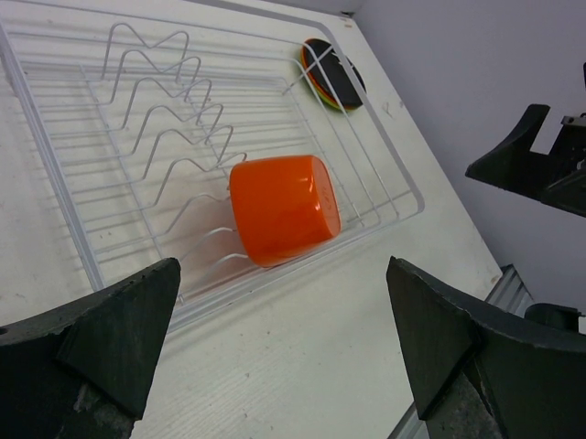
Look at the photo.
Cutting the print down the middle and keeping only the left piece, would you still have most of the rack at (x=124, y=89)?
yes
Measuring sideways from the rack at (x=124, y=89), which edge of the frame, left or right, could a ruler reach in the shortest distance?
left
